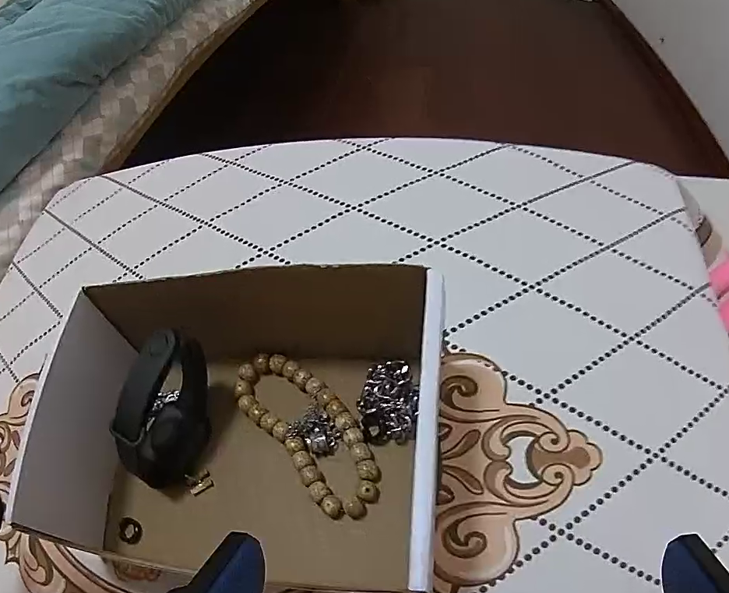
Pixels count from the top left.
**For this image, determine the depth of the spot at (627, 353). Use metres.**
Depth: 0.223 metres.

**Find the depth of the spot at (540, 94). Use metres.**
Approximately 1.172 metres.

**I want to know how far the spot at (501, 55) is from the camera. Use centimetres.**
Somewhere near 133.1 centimetres.

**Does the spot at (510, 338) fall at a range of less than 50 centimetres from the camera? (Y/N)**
Y.

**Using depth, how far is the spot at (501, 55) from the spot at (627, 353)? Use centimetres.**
I get 138.7 centimetres.

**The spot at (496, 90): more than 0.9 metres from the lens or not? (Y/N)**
Y.

